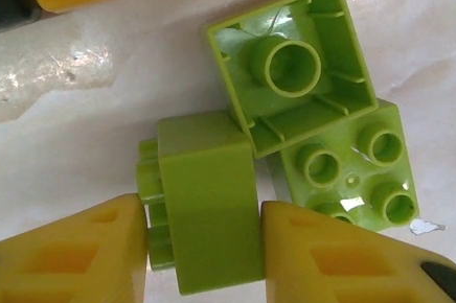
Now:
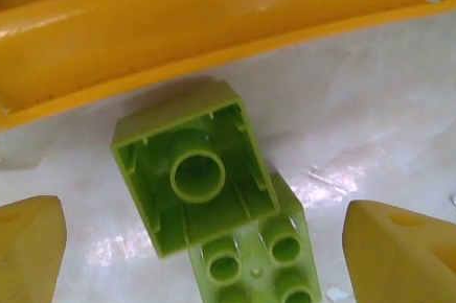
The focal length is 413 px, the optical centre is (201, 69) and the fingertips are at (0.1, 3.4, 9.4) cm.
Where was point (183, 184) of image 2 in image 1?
[275, 79]
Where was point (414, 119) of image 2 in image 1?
out of view
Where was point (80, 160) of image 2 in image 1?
[156, 77]
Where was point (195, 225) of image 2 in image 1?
[288, 123]
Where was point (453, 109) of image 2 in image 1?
out of view
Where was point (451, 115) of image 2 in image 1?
out of view
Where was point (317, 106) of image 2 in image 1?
[395, 18]
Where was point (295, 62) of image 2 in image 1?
out of view
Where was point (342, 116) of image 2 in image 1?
[421, 29]
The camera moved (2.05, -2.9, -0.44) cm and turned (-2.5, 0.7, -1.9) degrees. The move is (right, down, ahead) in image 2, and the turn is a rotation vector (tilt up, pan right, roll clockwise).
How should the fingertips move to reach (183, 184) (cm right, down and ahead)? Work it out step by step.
Match in image 1: (275, 79)
Lens distortion: small
With the camera's turn undone = (275, 79) rotated by (2.5, -0.7, 1.9) degrees = (270, 63)
Disparity in y = 63 − 184 = -121 px
Pixels from centre = 63 − 69 = -6 px
Depth = (focal length × move down − pixels from centre × move ahead) / disparity = (413 × (-2.9) − (-6) × (-0.44)) / (-121) = (-1197.7 − 2.64) / (-121) = -1200.34 / (-121) = 9.9 cm
Right of the camera = (x − centre x) × depth / focal length = (183 − 201) × 9.9 / 413 = -0.4 cm
Down from the camera = (y − centre y) × depth / focal length = (184 − 69) × 9.9 / 413 = 2.8 cm
Offset = (right, down, depth) − fingertips = (-0.4, 2.8, 9.9) − (0.1, 3.4, 9.4) = (-0.5, -0.6, 0.5) cm
Between the fingers? maybe
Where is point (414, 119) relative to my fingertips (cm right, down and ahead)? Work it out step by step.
Match in image 1: out of view, so can't triangulate
Depth ≈ 12.7 cm
Right of the camera = (x − centre x) × depth / focal length = (414 − 201) × 12.7 / 413 = 6.5 cm
Down from the camera = (y − centre y) × depth / focal length = (119 − 69) × 12.7 / 413 = 1.5 cm
Offset = (right, down, depth) − fingertips = (6.5, 1.5, 12.7) − (0.1, 3.4, 9.4) = (6.4, -1.9, 3.3) cm
Between the fingers? no
